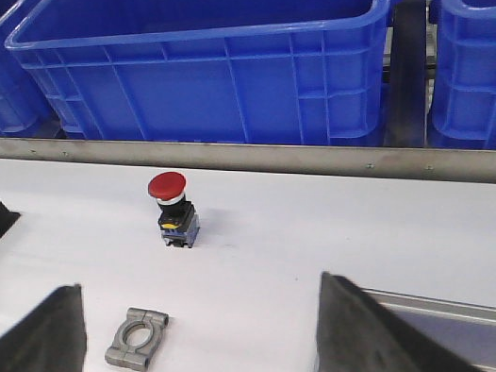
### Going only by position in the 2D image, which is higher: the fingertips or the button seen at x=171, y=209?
In the 2D image, the button seen at x=171, y=209 appears higher than the fingertips.

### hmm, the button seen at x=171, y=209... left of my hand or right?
The button seen at x=171, y=209 is positioned to the gripper's left.

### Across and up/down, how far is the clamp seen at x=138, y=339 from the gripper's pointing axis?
In the end effector's frame, pointing the fingers straight at the clamp seen at x=138, y=339 calls for a shift of 5.1 cm left and 19.5 cm down.

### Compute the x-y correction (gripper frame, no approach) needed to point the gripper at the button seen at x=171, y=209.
To center the button seen at x=171, y=209 on the tool axis, the gripper moves 2.5 cm left and 10.9 cm down.

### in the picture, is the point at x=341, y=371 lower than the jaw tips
Yes.

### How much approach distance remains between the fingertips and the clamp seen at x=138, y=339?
The forward offset of the clamp seen at x=138, y=339 from the gripper's fingertips along the gripper's pointing direction is 23.6 cm.

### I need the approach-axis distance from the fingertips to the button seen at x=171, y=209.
Ignoring sideways offset, the button seen at x=171, y=209 is ahead of the fingertips along the gripper's axis by 32.2 cm.

